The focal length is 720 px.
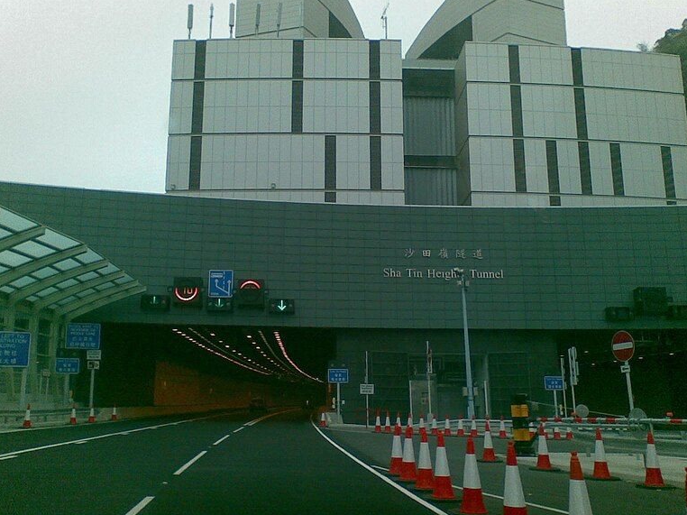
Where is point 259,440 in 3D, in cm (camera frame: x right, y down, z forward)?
(-272, 591, 2337)

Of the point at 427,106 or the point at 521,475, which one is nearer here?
the point at 521,475

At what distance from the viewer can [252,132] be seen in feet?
198

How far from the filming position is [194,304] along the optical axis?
46.2 m

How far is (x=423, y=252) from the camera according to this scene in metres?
50.0

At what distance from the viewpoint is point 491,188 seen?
196 ft

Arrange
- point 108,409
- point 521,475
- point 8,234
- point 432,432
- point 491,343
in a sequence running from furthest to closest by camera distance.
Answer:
point 491,343 → point 108,409 → point 432,432 → point 8,234 → point 521,475

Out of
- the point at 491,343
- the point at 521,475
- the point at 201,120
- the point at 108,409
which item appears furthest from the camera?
the point at 201,120

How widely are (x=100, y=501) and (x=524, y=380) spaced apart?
43425mm

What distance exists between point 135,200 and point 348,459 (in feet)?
116

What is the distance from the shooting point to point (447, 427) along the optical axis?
102 feet

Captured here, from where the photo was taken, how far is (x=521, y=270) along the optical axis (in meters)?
50.0

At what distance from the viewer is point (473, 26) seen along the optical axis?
2928 inches

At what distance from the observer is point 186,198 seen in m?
49.1

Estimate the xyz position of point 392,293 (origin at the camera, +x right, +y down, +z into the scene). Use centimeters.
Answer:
(335, 246, 4920)

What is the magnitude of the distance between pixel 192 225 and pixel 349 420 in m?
16.8

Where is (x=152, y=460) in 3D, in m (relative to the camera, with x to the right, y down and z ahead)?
(-4.01, 4.27, 15.22)

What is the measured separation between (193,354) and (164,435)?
37557mm

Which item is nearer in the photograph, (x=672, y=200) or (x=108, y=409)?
(x=108, y=409)

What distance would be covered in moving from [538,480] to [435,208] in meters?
38.4

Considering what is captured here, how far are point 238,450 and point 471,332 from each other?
110ft

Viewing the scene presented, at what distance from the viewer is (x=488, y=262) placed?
165ft

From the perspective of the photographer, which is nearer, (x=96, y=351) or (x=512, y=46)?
(x=96, y=351)
